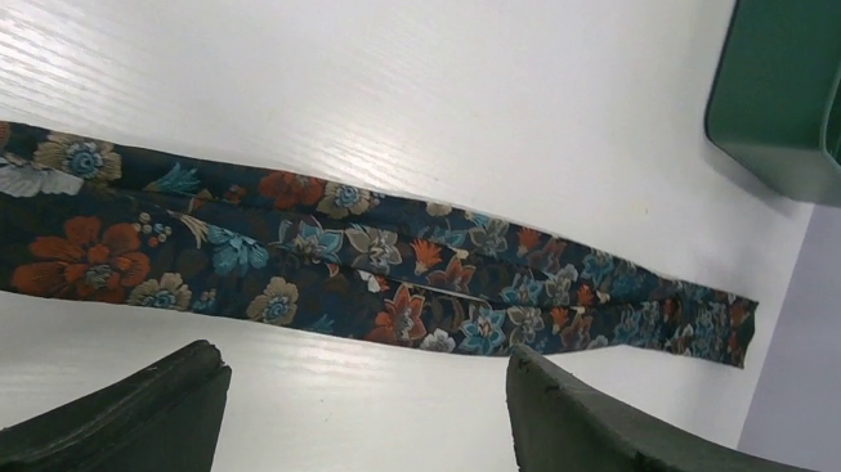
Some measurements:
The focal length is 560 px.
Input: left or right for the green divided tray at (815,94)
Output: right
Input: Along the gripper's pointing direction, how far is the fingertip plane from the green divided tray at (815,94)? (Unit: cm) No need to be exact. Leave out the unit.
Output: 27
